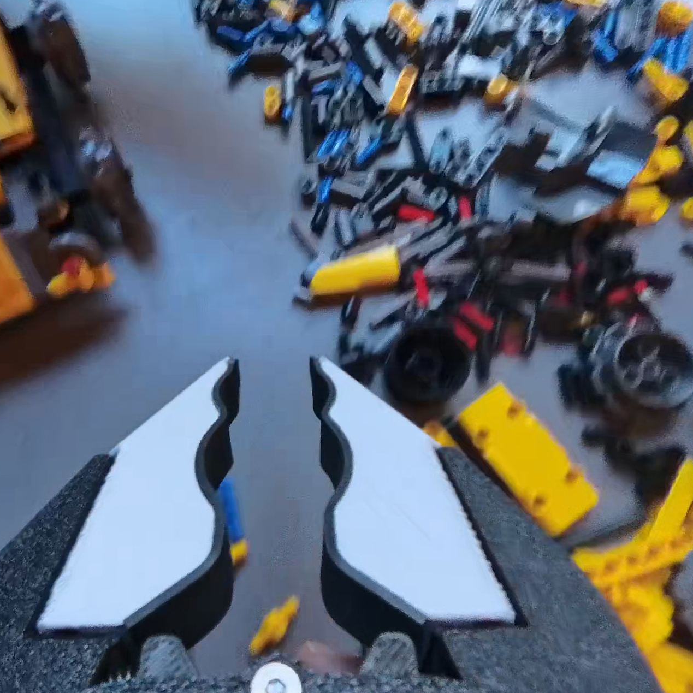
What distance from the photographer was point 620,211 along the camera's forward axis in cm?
22.4

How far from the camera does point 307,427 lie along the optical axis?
0.607 feet

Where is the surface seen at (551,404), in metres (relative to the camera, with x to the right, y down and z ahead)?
(0.082, 0.027, 0.197)

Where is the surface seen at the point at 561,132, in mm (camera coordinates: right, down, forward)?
(94, -94, 237)

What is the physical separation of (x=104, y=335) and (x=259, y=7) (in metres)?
0.189

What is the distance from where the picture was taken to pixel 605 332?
200mm

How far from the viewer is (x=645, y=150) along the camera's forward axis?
0.712ft

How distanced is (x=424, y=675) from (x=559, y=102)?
0.258 m

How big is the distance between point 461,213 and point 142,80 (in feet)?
0.583

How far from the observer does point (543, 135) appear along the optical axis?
0.215 metres

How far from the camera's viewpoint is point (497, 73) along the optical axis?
0.792ft

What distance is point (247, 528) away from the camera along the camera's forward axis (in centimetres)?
16.8

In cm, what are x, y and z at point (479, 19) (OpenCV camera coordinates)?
(5.9, -15.5, 25.4)

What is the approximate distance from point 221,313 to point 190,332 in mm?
17

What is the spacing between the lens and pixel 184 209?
21.5cm

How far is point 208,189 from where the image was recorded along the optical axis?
8.65 inches
